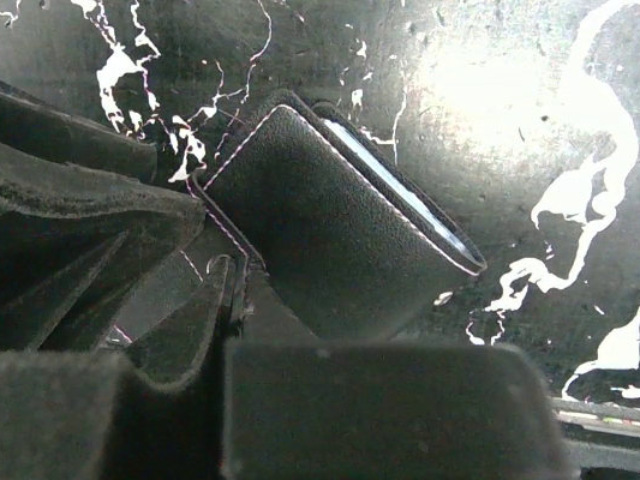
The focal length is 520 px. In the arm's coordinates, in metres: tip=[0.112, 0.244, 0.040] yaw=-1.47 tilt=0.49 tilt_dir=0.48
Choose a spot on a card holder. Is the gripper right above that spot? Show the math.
Card holder: pixel (363, 250)
Where the gripper would land: (245, 248)
Gap right in the picture ≈ 0.036 m
Gap up in the picture ≈ 0.004 m
Picture right, in the arm's axes = (cos(yaw), sin(yaw)) = (cos(-1.47), sin(-1.47)) = (0.101, -0.995)
Picture up, in the arm's axes = (-sin(yaw), cos(yaw)) = (0.995, 0.101)
Move = gap right * picture right + gap up * picture up = 0.036 * (0.101, -0.995) + 0.004 * (0.995, 0.101) = (0.008, -0.035) m
New position = tip + move = (0.112, 0.244) + (0.008, -0.035) = (0.120, 0.209) m
Distance to move = sqrt(0.008^2 + (-0.035)^2) = 0.036 m
Lined up (within 0.02 m)? 0.036 >= 0.02, so no
